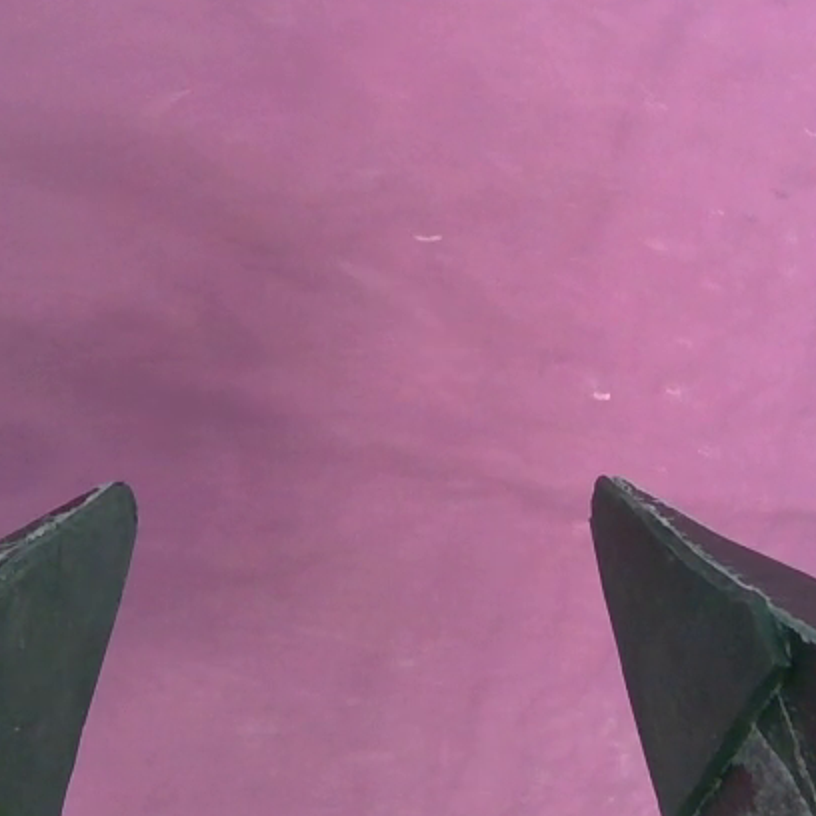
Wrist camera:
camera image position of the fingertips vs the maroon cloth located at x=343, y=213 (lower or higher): Lower.
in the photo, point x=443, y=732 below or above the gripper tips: Below.
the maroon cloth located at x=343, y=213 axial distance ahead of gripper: 9.8 cm.
